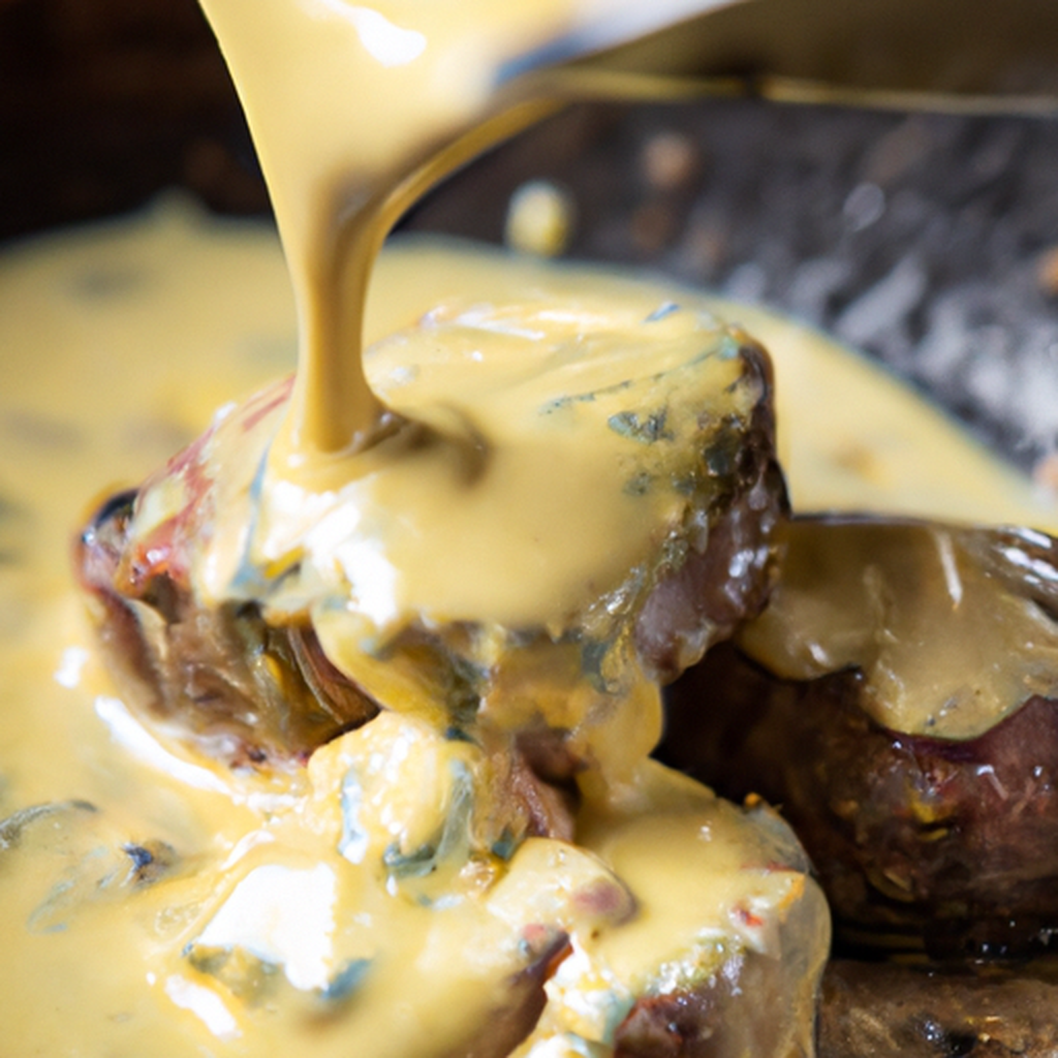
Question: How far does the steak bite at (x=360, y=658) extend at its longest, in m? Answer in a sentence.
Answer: A ruler laid along the steak bite at (x=360, y=658) would read about 0.050 meters.

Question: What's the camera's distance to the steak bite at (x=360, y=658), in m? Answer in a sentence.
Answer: The distance between the lens and the steak bite at (x=360, y=658) is 0.150 meters.

